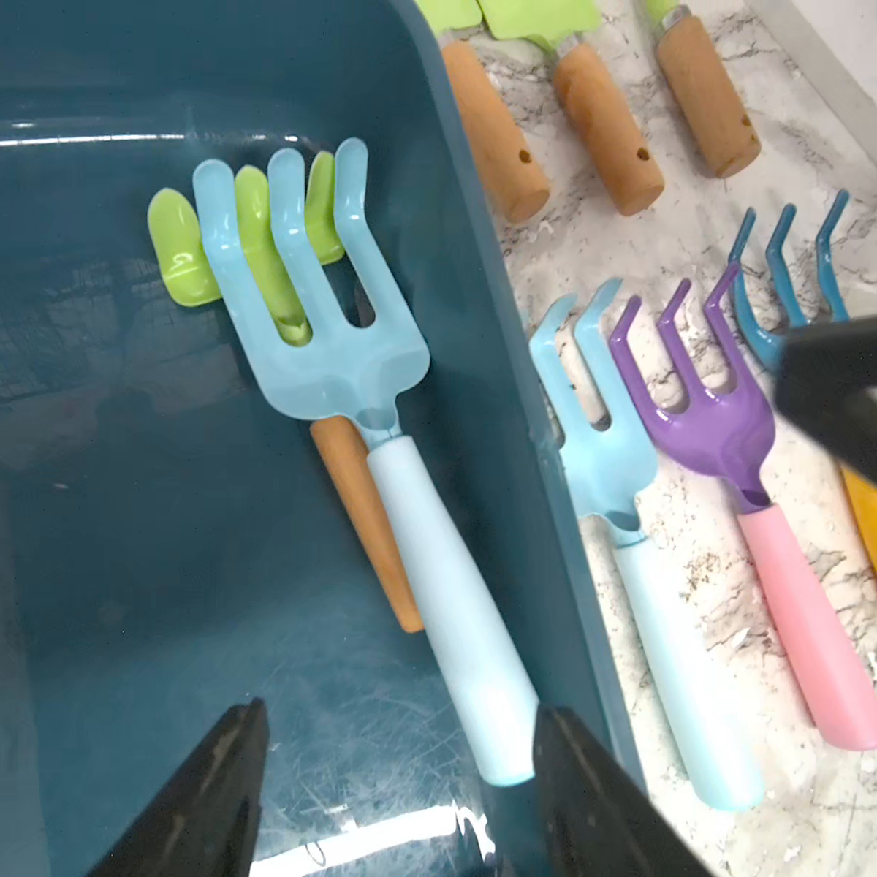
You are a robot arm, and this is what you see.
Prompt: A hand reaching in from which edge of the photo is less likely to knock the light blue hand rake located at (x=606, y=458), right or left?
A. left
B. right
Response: A. left

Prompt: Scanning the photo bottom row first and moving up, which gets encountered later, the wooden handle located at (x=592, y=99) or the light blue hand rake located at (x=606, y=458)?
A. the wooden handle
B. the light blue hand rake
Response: A. the wooden handle

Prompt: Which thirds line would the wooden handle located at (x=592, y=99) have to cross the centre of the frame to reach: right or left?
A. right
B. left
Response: B. left

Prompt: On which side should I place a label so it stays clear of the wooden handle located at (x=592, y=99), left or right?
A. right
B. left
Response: B. left

